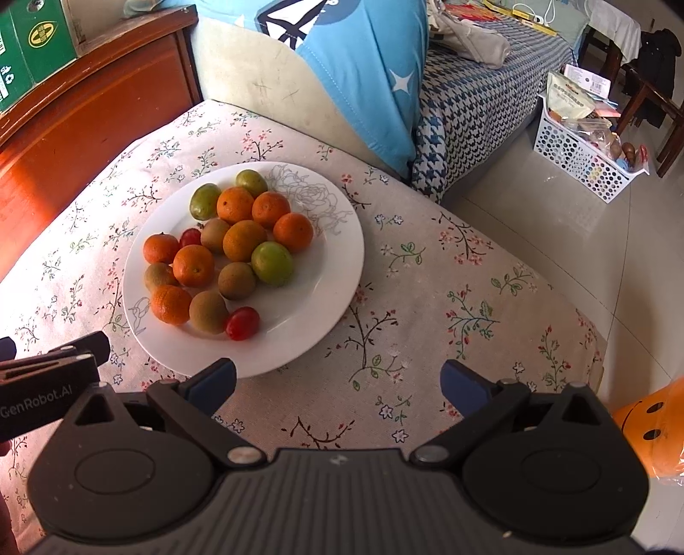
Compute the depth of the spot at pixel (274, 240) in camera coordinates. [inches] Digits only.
9.4
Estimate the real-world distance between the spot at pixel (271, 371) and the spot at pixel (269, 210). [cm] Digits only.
12.0
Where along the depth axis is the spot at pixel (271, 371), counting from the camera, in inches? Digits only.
8.2
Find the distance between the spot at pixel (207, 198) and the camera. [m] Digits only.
0.250
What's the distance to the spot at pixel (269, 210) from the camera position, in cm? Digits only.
23.7
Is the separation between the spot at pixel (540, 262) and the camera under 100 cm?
yes
